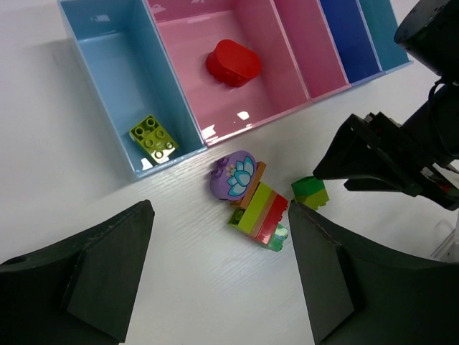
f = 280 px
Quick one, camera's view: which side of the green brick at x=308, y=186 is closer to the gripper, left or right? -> left
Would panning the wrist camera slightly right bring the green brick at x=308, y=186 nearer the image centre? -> yes
